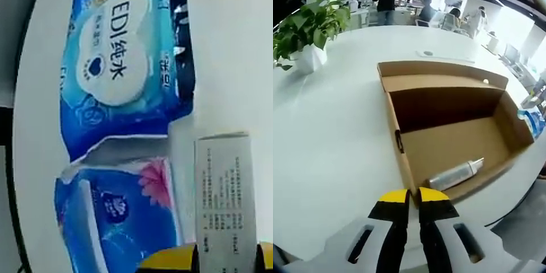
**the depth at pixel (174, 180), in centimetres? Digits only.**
18.7

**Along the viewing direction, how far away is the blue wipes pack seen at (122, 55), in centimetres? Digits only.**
18.7

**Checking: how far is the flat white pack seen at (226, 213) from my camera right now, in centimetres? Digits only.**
9.6

